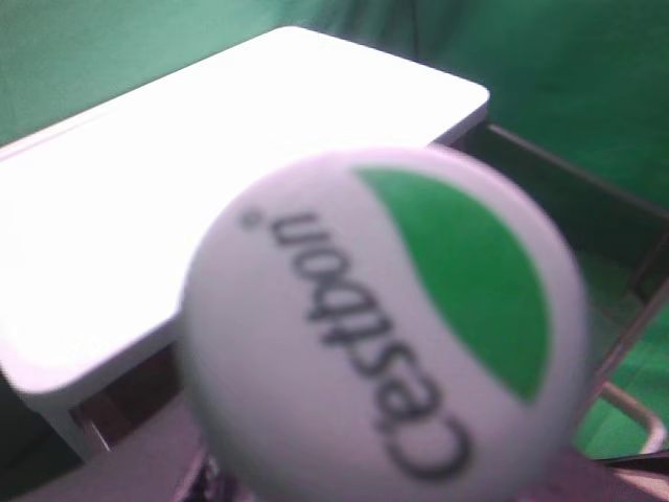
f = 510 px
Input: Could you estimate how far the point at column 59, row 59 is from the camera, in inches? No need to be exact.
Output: Depth: 17 in.
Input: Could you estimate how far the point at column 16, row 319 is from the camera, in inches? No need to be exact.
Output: Depth: 11 in.
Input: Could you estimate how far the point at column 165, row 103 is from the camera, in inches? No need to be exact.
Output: Depth: 18 in.
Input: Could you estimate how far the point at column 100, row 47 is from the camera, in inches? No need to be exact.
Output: Depth: 18 in.
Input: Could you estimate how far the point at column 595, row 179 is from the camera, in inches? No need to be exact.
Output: Depth: 23 in.
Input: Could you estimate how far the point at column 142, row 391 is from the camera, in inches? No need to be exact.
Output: Depth: 11 in.
